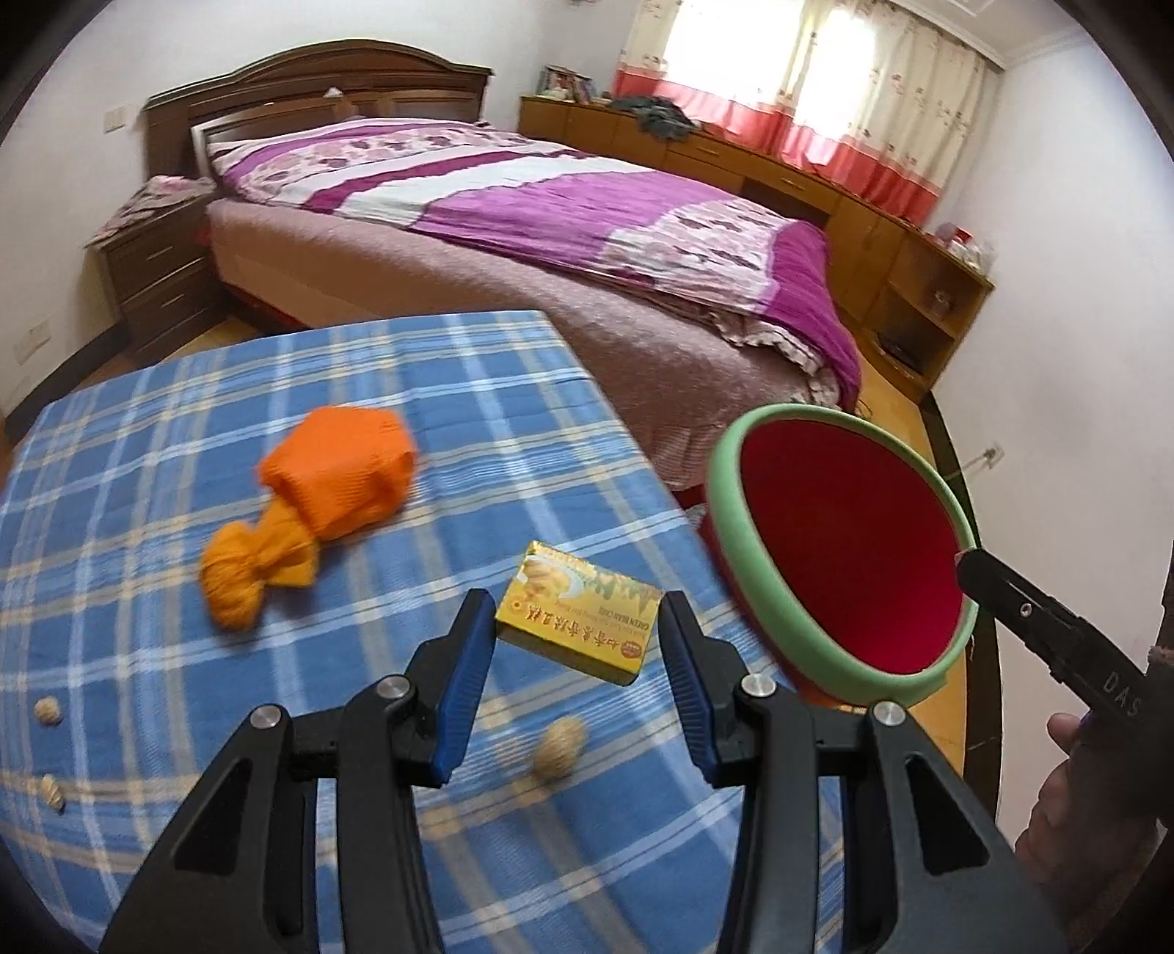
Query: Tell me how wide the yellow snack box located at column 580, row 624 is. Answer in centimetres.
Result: 2.8 centimetres
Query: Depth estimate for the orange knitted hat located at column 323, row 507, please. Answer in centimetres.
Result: 19.1 centimetres
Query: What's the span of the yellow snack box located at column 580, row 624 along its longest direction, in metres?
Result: 0.039 metres
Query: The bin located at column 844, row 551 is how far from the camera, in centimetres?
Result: 40.0 centimetres
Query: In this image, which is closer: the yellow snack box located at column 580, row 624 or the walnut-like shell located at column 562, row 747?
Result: the yellow snack box
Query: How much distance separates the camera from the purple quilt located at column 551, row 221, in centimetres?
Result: 73.4 centimetres
